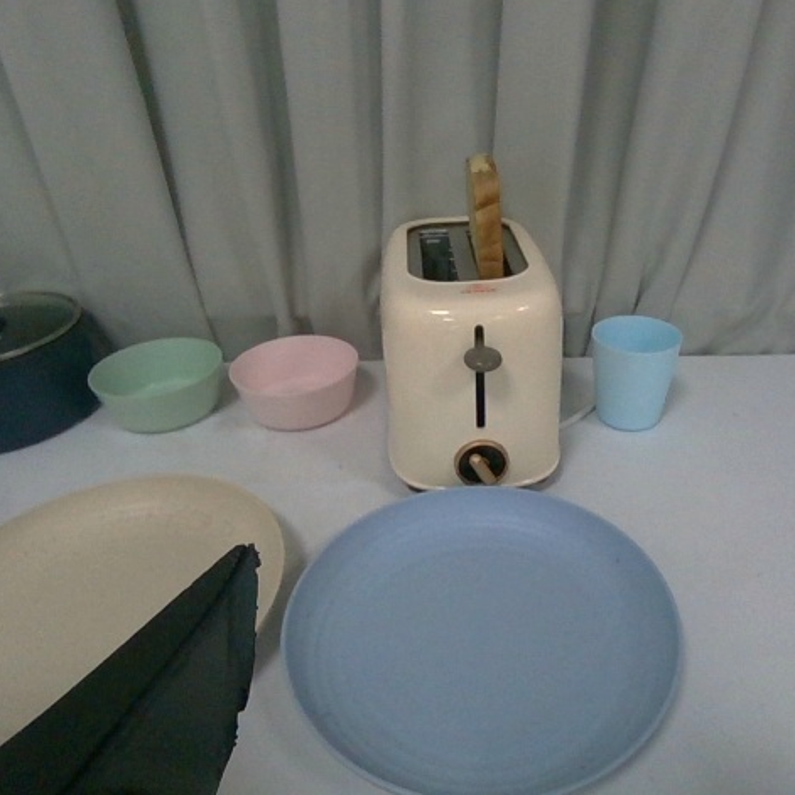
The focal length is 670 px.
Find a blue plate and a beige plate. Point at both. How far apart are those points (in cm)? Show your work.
Blue plate: at (481, 637), depth ≈ 39.6 cm
Beige plate: at (70, 601), depth ≈ 42.7 cm
Gap across the image ≈ 26.2 cm
Depth gap = 42.7 − 39.6 = 3.1 cm
Distance = √(gap across the image² + depth gap²) = √(26.2² + 3.1²) = 26.4 cm
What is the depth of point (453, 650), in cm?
38.8
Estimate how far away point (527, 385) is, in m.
0.47
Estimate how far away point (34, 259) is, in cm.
63.8
